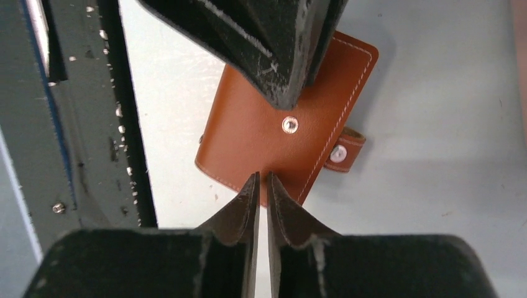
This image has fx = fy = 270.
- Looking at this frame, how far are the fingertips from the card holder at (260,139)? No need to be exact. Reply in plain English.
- Right now, the card holder at (260,139) is 2 cm from the gripper tips.
